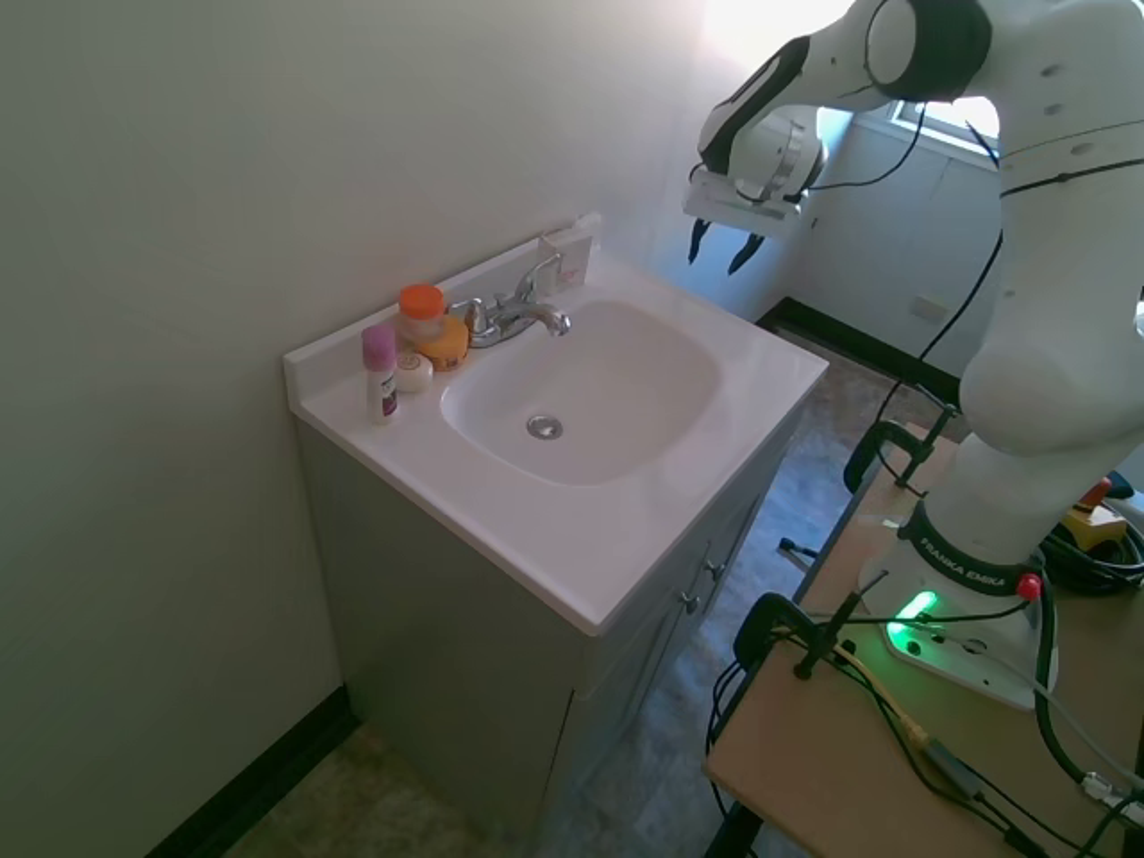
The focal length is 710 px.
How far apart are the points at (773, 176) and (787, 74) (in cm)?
18.2
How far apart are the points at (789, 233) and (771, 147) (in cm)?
24.8
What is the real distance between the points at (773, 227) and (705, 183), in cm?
14.8
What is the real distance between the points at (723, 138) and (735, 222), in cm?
24.8
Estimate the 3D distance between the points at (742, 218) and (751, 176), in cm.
18.7
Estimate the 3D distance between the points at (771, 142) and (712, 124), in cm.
8.5
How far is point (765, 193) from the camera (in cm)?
112.7
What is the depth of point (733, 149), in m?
0.971
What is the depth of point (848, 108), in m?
0.833
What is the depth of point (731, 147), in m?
0.968
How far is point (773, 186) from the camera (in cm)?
102.1
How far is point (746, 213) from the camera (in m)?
1.182
